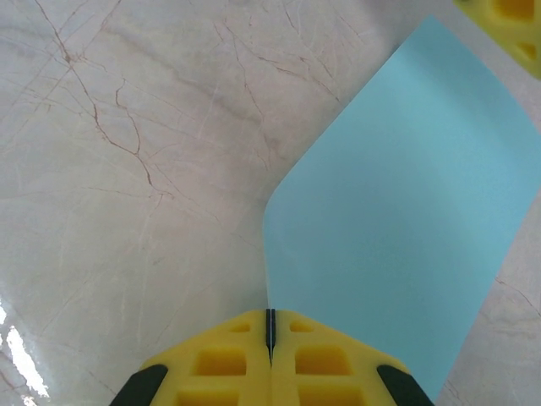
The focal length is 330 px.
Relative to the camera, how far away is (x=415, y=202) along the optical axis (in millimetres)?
140

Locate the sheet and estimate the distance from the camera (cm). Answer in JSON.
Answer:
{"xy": [397, 212], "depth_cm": 13.7}

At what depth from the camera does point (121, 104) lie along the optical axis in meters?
0.117

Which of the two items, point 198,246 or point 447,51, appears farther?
point 447,51

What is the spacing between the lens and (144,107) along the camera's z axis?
0.119 m

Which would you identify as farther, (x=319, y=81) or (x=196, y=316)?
(x=319, y=81)

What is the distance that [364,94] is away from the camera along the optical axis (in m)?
0.147

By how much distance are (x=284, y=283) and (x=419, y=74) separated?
11.6cm

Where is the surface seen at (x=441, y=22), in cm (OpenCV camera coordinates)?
(9.0, -9.3, 16.9)

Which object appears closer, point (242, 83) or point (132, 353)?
point (132, 353)

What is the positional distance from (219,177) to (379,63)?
0.095 meters

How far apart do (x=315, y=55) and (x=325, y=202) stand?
6.6 centimetres

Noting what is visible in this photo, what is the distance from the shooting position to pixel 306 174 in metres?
0.132

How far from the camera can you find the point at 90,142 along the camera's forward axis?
0.368ft

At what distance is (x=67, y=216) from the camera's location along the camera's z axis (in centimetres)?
10.7

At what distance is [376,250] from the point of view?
0.133 metres

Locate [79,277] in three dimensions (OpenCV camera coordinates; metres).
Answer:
(-0.060, 0.023, 0.105)

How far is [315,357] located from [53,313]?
8.2 cm
